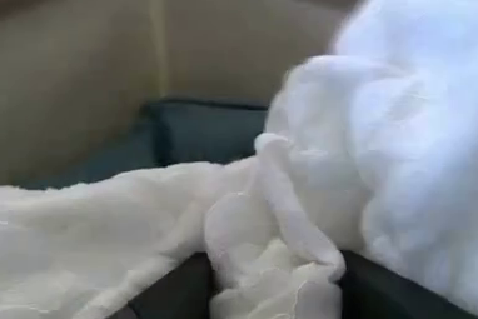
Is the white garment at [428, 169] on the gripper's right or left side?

Right

